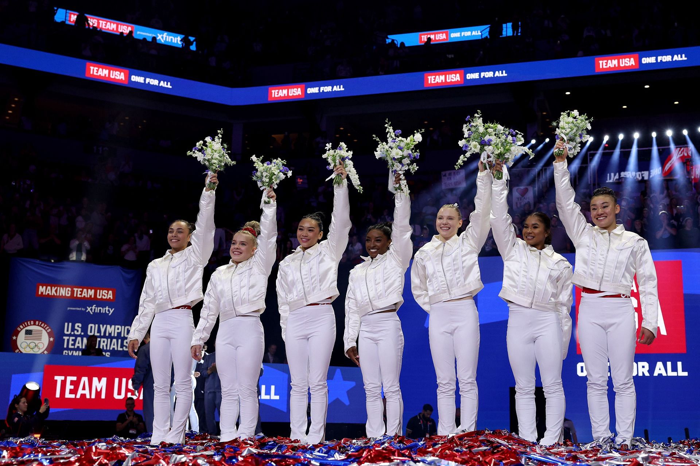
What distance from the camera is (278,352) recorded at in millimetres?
12461

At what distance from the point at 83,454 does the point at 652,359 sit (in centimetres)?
838

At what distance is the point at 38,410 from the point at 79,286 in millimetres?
4562

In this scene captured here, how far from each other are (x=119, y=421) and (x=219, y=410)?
142 cm

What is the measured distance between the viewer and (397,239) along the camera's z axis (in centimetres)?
620

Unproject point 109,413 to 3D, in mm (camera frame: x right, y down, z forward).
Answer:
(-3480, 2608, 9844)

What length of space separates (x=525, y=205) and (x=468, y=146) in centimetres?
789

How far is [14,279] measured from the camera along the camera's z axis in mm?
12727

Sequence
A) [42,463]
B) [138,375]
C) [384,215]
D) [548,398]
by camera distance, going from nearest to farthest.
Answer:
[42,463]
[548,398]
[138,375]
[384,215]

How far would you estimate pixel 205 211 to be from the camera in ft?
21.6

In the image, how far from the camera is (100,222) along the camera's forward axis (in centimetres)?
1550

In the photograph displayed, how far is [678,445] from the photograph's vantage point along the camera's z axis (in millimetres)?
6590

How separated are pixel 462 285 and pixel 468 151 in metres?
1.23

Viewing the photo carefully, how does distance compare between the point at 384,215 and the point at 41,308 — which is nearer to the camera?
the point at 41,308

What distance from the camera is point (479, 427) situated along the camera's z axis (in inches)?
424

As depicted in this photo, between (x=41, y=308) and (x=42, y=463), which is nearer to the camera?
(x=42, y=463)

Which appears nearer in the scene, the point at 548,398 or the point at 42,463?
the point at 42,463

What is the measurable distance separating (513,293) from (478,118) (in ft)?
5.24

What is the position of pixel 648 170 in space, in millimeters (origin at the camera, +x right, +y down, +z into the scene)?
(6633, -1394, 15141)

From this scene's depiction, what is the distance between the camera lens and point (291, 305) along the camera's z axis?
246 inches

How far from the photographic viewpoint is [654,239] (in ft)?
38.0

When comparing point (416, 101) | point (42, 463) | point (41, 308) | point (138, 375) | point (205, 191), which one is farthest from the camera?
point (416, 101)

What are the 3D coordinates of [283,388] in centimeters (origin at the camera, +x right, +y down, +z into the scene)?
(-102, 239, 1045)
